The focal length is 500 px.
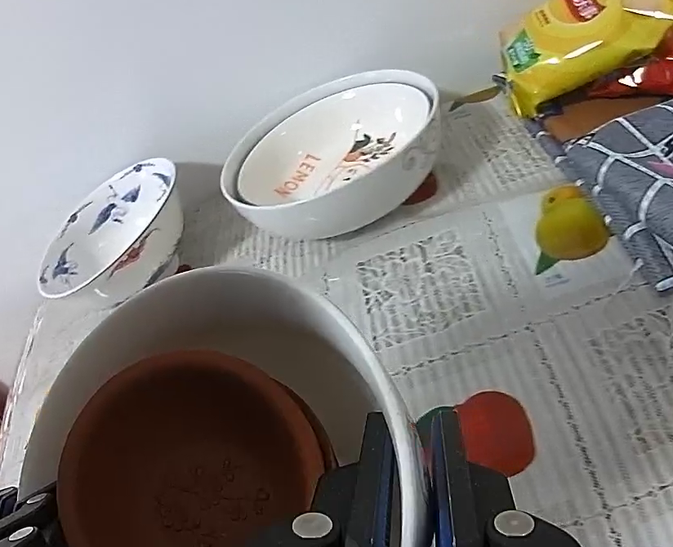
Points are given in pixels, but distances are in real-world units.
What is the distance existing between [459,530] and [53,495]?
0.110 metres

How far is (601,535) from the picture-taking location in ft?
0.628

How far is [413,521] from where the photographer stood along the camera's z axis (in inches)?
3.08

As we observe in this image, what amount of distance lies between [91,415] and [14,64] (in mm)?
491

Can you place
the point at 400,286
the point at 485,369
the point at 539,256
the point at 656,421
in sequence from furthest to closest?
1. the point at 400,286
2. the point at 539,256
3. the point at 485,369
4. the point at 656,421

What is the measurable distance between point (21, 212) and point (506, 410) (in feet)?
1.936

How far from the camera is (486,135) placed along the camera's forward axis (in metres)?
0.432

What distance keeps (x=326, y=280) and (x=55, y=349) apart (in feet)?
1.124

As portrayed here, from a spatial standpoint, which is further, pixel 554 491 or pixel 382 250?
pixel 382 250

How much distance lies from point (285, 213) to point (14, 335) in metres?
0.587

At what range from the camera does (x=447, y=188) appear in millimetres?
403

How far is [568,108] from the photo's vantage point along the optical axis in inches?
15.65

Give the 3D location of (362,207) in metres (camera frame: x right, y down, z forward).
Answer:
(0.018, -0.047, 0.362)

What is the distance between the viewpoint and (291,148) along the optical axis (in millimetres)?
483

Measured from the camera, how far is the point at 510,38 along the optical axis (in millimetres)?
403

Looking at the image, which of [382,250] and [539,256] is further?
[382,250]

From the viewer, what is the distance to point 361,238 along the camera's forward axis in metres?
0.403

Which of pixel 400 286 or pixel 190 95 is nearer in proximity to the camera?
pixel 400 286

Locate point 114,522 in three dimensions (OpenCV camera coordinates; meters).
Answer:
(-0.061, 0.063, 0.112)

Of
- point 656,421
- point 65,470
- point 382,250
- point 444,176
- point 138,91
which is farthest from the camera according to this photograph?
point 138,91

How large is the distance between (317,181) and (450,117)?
147mm

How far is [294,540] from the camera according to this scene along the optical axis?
0.073 metres

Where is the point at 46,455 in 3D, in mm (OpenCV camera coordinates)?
(-92, 54, 131)
